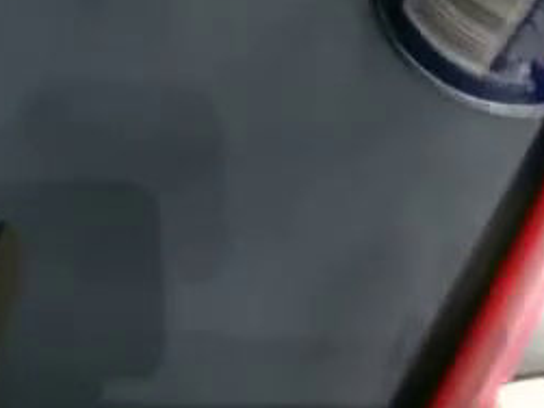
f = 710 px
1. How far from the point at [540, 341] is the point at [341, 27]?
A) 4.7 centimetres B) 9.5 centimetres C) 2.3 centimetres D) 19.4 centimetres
B) 9.5 centimetres
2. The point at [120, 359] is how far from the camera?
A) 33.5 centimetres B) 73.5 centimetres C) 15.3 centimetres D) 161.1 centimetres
C) 15.3 centimetres
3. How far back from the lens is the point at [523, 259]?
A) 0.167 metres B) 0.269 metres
A) 0.167 metres
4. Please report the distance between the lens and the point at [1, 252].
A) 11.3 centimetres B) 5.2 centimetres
A) 11.3 centimetres
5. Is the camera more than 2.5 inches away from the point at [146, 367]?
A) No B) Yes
B) Yes
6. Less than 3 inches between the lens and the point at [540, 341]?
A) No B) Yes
A) No
